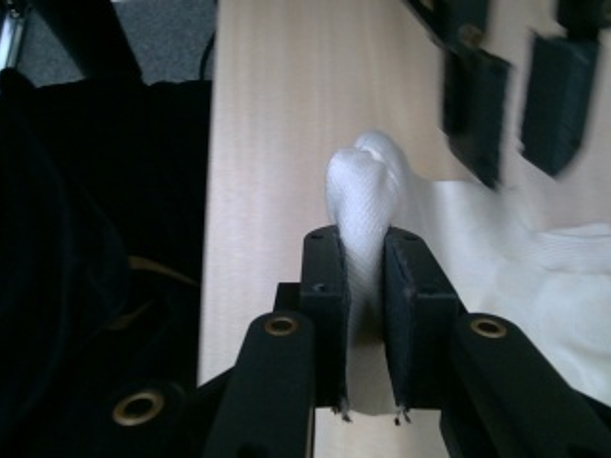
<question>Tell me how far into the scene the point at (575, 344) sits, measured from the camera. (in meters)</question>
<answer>0.138 meters</answer>
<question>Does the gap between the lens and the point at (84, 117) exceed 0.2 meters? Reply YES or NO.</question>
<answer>YES</answer>
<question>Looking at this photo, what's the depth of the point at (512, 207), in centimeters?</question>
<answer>17.3 centimeters</answer>
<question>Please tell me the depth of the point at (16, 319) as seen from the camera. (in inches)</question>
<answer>8.7 inches</answer>
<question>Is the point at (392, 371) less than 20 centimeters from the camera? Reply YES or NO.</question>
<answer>YES</answer>
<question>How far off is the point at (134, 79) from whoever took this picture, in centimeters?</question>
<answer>34.4 centimeters</answer>
